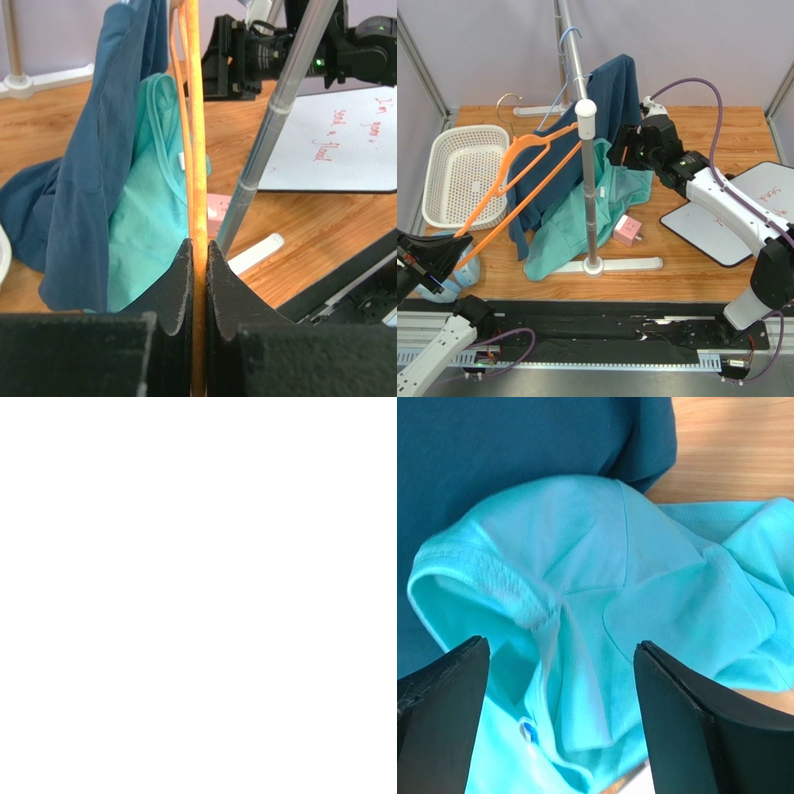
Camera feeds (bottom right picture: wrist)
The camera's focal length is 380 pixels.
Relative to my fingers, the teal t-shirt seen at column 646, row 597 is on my right.
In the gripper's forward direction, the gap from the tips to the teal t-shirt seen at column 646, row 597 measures 8.4 cm.
